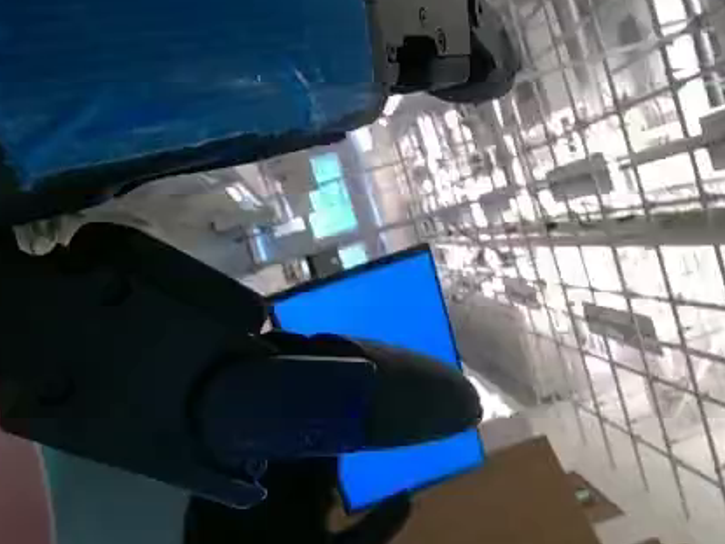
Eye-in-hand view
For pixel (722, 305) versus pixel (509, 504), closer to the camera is pixel (722, 305).
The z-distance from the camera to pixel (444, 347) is 4.9 feet.
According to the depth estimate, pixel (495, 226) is 19.5 feet from the camera.
